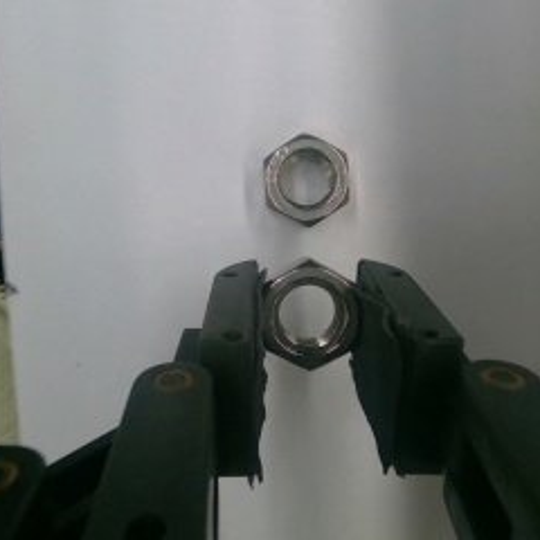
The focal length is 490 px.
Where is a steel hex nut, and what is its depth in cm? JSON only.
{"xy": [307, 147], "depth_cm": 12.4}
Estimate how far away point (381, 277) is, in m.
0.094
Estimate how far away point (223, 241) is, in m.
0.135
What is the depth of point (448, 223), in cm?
13.4
